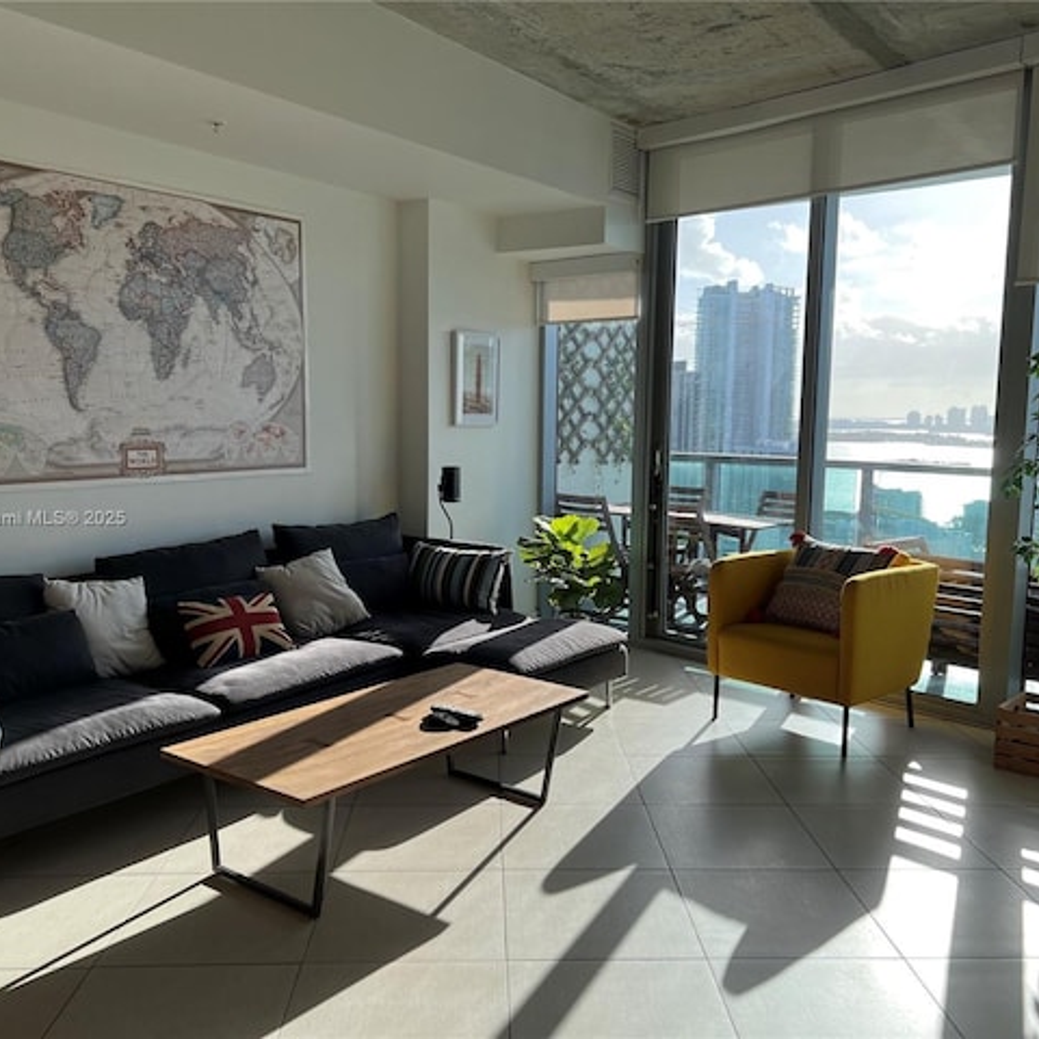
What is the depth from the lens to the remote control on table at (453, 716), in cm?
306.1
